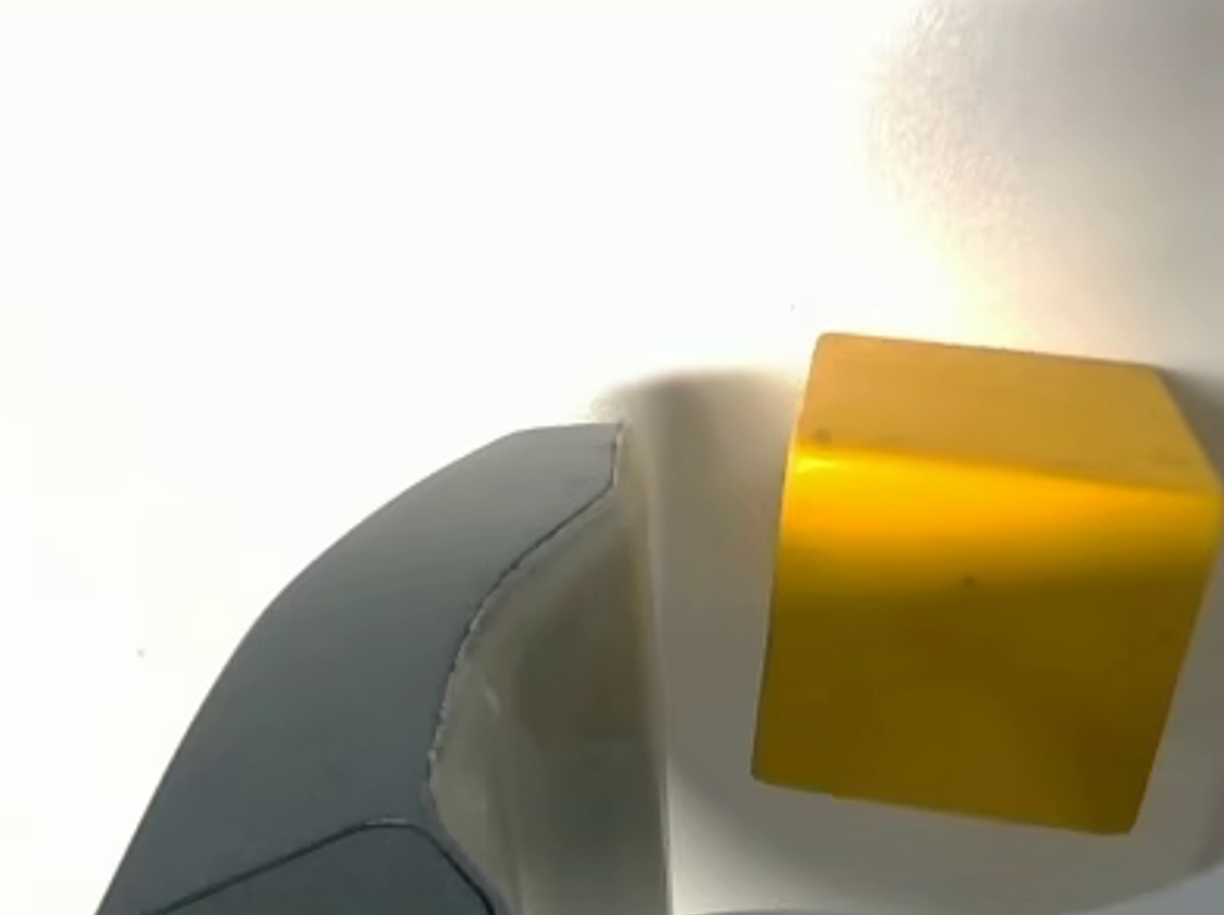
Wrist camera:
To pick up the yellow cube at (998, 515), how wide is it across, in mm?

38 millimeters.

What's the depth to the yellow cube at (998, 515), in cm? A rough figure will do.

11 centimeters.

